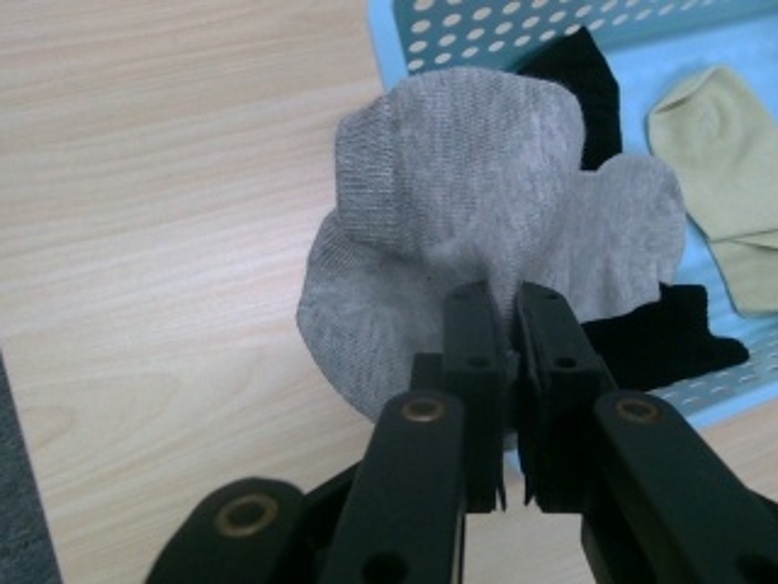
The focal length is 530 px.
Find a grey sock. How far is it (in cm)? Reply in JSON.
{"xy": [458, 229], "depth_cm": 11.4}
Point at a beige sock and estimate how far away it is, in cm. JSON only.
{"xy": [774, 183], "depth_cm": 31.0}
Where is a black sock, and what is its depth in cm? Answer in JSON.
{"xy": [662, 344], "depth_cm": 27.9}
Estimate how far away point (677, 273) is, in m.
0.302
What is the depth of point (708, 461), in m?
0.061
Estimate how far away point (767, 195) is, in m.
0.309
